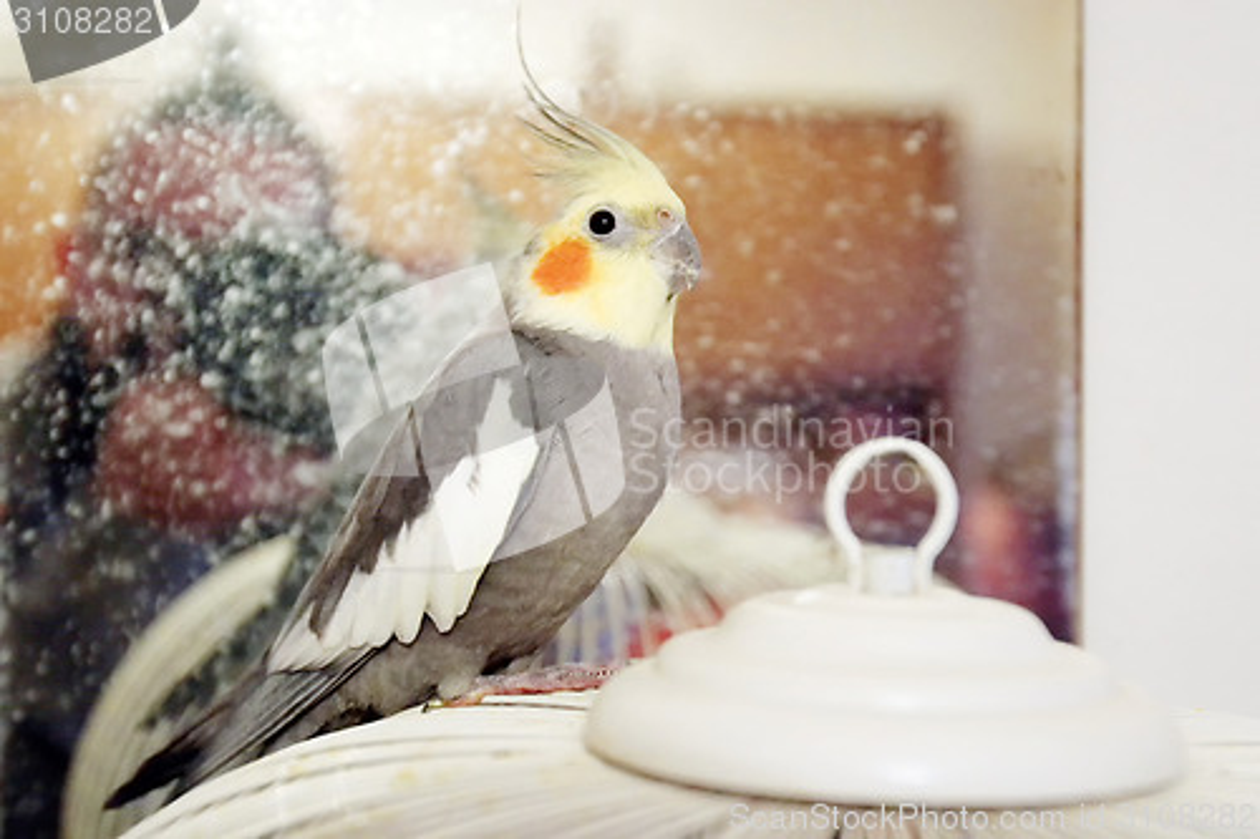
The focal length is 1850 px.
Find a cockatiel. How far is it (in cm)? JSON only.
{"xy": [487, 474], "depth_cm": 46.7}
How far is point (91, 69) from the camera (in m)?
0.478
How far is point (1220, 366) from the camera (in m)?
0.529
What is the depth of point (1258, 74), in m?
0.533
